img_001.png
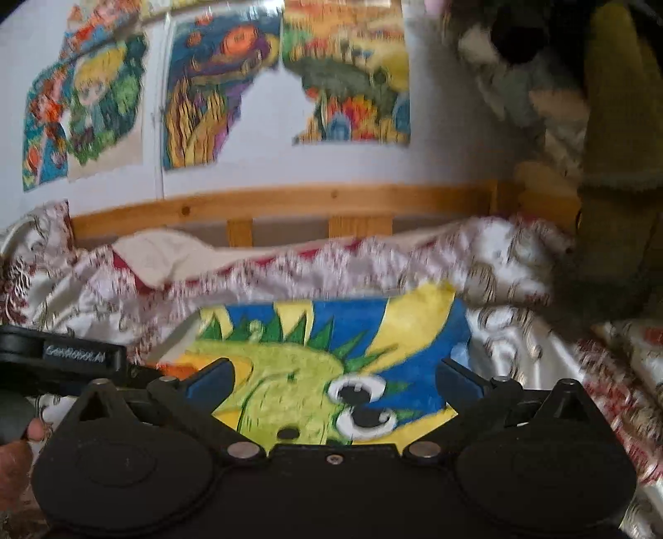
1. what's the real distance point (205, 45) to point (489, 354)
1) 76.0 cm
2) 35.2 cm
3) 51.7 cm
1)
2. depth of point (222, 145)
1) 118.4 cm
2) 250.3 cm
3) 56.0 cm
3)
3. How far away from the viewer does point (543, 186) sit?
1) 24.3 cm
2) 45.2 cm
2)
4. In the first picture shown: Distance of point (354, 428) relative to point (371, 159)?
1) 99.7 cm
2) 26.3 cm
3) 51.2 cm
3)
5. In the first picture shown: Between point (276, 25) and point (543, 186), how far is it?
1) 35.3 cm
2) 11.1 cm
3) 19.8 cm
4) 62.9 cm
4)
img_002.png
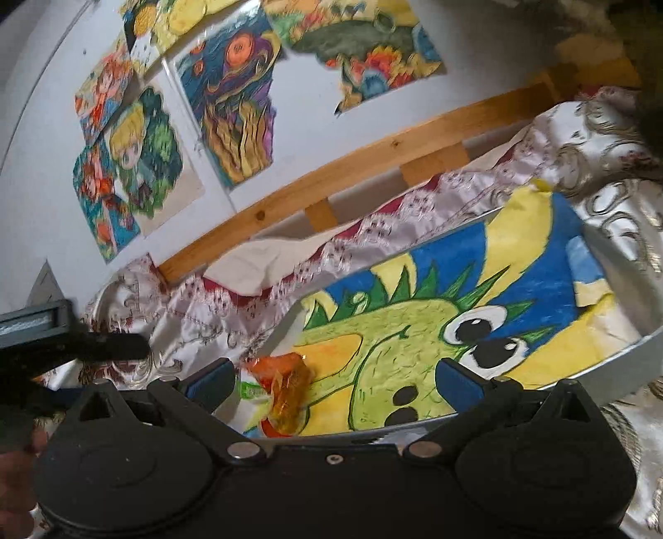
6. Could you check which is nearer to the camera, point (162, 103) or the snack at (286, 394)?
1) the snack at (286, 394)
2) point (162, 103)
1)
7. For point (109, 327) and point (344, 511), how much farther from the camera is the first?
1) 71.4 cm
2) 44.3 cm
2)
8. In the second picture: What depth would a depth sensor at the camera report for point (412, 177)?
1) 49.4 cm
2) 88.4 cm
1)
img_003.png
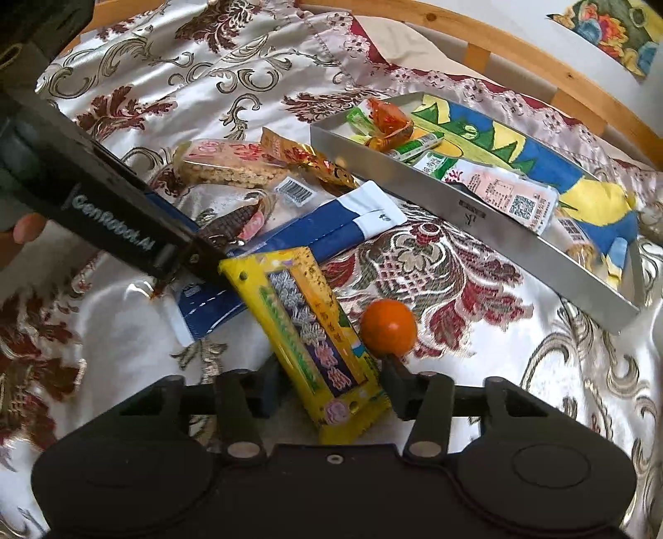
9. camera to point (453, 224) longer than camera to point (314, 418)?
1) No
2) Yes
2)
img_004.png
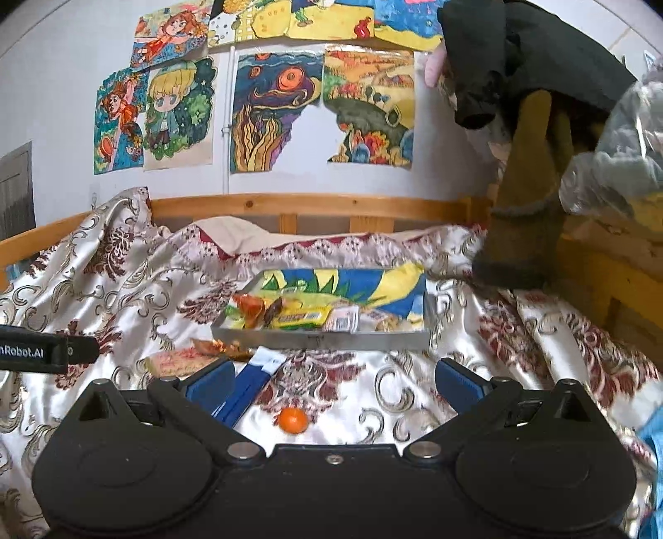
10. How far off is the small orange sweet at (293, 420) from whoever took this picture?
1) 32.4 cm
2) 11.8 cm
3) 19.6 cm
1)
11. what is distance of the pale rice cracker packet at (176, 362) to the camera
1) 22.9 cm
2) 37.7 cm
2)
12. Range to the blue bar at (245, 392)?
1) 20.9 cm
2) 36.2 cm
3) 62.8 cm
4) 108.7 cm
2)
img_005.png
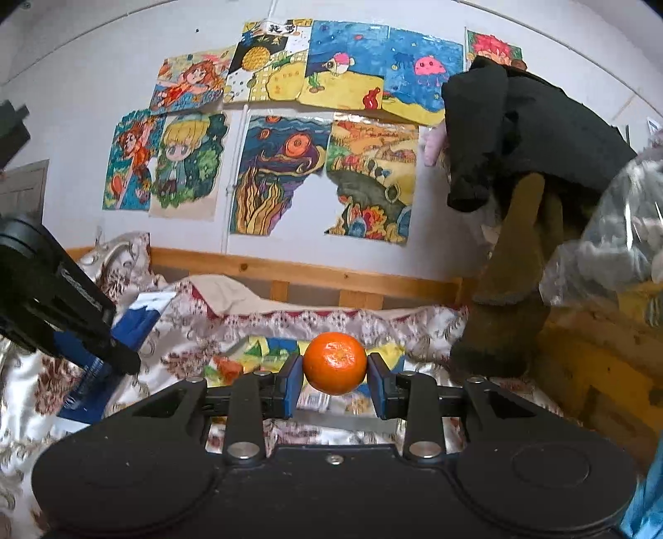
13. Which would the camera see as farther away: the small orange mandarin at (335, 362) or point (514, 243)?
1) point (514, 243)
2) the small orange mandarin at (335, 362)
1)
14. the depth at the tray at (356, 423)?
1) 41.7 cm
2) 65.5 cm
1)
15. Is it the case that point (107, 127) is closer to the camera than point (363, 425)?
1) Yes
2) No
2)
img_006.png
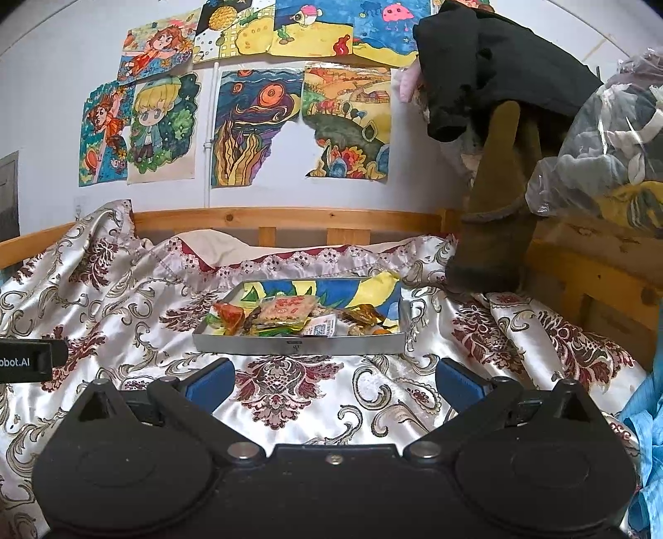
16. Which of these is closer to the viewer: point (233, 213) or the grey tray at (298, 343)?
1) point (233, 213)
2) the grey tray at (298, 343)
2)
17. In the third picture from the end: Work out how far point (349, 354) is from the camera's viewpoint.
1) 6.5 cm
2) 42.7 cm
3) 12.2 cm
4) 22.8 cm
2)
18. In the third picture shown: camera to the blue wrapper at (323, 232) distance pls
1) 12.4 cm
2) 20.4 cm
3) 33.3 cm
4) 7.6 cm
2)
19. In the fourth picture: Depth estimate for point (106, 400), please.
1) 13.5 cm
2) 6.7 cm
2)
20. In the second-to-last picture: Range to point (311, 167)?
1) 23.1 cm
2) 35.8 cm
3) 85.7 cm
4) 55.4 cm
3)
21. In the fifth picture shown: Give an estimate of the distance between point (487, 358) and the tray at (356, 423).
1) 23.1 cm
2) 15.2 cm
1)
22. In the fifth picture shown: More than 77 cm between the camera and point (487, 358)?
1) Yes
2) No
2)
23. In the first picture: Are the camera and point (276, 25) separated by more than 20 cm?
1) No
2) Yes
2)
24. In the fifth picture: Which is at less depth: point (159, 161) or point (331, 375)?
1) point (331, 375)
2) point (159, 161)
1)
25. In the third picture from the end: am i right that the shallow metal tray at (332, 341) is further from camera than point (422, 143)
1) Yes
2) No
2)
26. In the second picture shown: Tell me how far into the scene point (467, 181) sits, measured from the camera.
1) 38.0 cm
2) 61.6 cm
1)
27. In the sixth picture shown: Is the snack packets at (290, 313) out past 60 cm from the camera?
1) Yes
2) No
2)
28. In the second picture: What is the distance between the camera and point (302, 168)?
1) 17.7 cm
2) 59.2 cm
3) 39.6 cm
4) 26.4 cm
2)
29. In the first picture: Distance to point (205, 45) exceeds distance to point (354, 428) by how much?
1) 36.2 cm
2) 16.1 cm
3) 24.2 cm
3)
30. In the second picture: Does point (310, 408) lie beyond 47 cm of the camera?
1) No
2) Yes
1)
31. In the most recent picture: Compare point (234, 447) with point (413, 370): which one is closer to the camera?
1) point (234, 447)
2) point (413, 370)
1)
